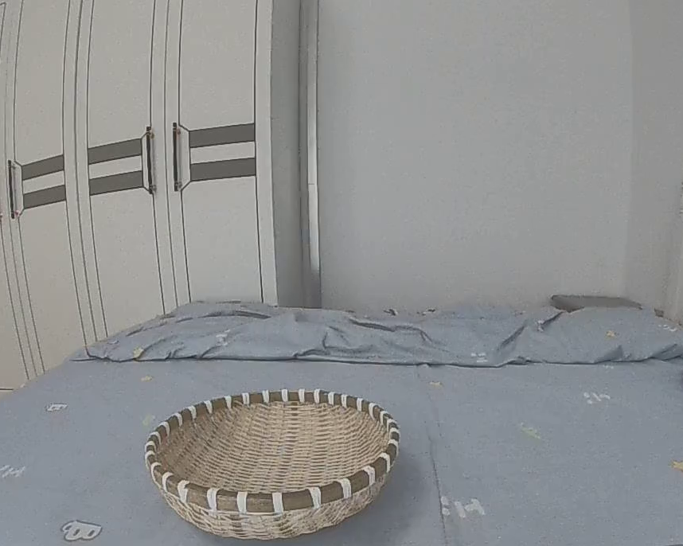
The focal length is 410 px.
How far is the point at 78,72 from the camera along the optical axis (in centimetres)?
145.6

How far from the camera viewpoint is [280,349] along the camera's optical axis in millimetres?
935

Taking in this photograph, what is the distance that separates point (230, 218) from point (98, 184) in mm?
557

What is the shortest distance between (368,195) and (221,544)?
1.729m

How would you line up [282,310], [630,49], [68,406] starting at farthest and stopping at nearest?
[630,49] → [282,310] → [68,406]

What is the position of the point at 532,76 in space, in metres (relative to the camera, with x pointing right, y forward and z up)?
(0.864, 1.807, 0.968)

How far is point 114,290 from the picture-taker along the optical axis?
5.021 ft

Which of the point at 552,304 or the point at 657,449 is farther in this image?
the point at 552,304

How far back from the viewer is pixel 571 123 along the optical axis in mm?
1805

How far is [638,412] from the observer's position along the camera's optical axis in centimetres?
56.9

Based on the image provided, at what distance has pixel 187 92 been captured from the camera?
1433mm

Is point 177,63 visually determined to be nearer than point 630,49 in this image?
Yes

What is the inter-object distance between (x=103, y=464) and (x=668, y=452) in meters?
0.796

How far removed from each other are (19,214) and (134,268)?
0.617 metres

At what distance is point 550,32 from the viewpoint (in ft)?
5.811

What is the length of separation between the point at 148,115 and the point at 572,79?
1841mm

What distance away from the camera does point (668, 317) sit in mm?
1329

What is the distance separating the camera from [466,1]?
180.4 cm

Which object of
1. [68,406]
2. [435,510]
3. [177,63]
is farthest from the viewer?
[177,63]

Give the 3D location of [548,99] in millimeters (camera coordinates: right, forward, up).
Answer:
(950, 1809, 865)

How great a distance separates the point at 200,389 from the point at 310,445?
1.115ft

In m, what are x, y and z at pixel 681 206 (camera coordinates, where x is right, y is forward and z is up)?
(1.293, 1.317, 0.328)

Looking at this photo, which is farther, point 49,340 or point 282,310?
point 49,340
